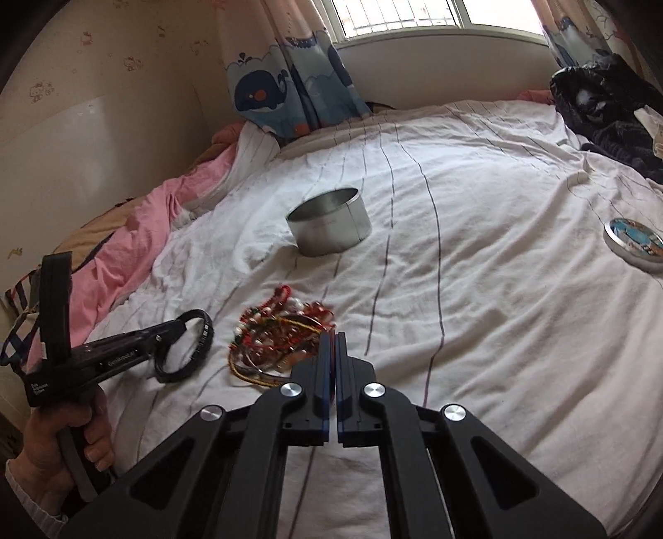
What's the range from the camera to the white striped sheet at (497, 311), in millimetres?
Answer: 154 mm or so.
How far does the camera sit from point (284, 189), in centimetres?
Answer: It's about 54.7 cm away.
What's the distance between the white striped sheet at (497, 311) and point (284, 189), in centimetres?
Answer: About 50.6 cm, straight-line.
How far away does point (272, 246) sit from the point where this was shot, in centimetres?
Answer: Maybe 33.2 cm.
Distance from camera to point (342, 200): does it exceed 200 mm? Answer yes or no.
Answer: Yes
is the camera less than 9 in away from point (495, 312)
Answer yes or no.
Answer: Yes
